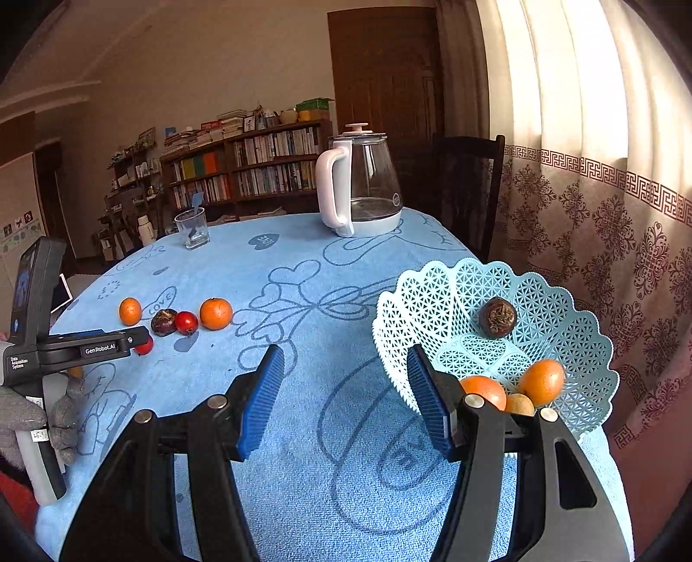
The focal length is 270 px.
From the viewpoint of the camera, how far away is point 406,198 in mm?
1961

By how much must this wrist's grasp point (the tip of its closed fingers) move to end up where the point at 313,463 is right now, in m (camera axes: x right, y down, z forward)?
(-0.021, 0.085, 0.020)

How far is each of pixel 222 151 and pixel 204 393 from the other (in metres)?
2.22

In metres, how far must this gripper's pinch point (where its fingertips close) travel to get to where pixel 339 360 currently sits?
0.11

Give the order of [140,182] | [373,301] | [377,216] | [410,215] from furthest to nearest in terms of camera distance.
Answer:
[140,182], [410,215], [377,216], [373,301]

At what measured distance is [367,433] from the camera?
6.58 inches

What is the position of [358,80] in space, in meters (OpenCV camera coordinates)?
(0.115, -1.519, 1.568)

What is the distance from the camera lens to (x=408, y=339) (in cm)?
21.9

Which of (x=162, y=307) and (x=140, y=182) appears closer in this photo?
(x=162, y=307)

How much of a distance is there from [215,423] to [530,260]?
0.99 metres

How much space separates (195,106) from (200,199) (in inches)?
86.80

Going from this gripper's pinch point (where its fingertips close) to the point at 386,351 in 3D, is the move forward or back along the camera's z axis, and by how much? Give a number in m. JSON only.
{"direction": "forward", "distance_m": 0.043}

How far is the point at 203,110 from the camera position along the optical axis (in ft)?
5.78

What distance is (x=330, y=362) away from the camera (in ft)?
0.76

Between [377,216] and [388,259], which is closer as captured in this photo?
[388,259]

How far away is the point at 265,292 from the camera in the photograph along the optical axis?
34.0 cm

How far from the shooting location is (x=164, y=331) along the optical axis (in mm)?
269

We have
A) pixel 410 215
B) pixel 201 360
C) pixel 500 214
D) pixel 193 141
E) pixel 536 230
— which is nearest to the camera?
pixel 201 360

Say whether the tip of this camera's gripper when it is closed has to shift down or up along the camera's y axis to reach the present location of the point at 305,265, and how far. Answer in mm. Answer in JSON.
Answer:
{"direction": "up", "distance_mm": 62}

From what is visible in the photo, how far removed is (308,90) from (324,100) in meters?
0.22

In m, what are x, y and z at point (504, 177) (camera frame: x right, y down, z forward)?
(0.745, -0.491, 0.999)

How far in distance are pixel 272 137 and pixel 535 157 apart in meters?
1.74

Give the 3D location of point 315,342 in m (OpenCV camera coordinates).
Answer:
(-0.028, 0.058, 0.255)

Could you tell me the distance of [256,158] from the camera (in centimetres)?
185.3

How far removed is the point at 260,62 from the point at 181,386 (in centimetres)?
236.5

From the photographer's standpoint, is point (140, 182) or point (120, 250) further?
point (120, 250)

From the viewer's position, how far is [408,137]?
1.75 metres
